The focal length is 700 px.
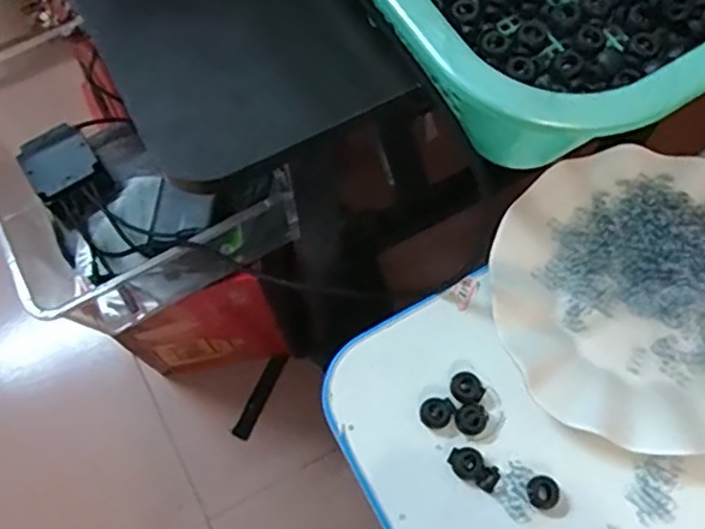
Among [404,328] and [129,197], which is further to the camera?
[129,197]

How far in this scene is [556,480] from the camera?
1.292 ft

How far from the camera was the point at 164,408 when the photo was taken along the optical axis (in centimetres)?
107.9

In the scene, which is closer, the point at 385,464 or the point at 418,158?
the point at 385,464

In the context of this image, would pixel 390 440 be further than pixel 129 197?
No

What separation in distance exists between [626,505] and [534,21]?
0.269 meters

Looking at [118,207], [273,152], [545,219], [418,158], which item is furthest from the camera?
[118,207]

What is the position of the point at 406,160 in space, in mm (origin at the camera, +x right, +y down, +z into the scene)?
(45, -87, 585)

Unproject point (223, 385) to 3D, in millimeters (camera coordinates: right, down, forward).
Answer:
(-200, 187, 1084)

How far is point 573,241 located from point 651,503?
0.158 metres

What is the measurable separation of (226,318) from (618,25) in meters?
0.641

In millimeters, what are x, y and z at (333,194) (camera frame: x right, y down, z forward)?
(-16, -60, 595)

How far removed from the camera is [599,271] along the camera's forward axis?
430mm

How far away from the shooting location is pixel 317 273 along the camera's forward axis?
2.091 feet

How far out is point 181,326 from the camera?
34.96 inches

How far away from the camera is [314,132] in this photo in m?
0.365

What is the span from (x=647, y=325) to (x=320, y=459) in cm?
70.7

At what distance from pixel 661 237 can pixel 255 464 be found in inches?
30.43

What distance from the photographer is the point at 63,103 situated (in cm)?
142.5

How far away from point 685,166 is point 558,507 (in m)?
0.222

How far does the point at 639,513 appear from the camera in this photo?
38.7cm

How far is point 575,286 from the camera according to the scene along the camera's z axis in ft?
1.408

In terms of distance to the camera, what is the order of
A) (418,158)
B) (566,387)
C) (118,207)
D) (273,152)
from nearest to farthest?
(273,152), (566,387), (418,158), (118,207)
